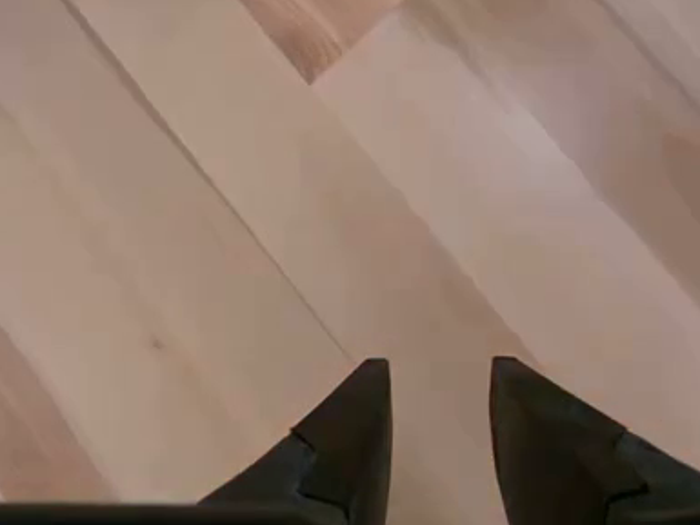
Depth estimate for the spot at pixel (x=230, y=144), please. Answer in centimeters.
About 19.2 centimeters.
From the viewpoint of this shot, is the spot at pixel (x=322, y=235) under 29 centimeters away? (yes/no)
Yes.
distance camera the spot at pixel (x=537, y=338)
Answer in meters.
About 0.166 meters.
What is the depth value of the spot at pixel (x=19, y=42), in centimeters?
About 21.3 centimeters.
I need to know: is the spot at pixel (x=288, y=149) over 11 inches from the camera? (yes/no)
No.
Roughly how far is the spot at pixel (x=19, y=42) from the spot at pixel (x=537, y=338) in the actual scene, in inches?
About 7.9 inches.
